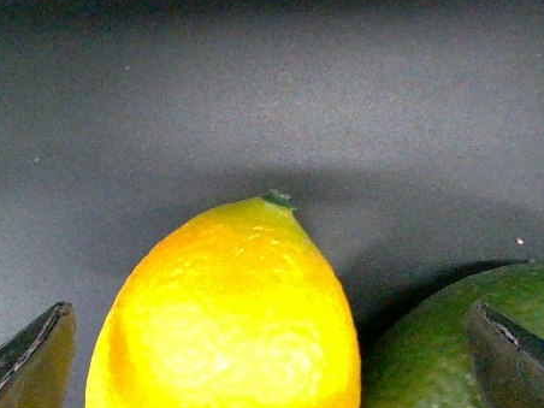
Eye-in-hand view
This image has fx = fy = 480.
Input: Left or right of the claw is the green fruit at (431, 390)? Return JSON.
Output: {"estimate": "right"}
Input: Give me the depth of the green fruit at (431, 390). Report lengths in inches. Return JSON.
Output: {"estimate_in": 4.1}
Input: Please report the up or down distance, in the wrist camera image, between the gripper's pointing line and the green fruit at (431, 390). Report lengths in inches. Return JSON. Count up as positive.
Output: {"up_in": -0.6}
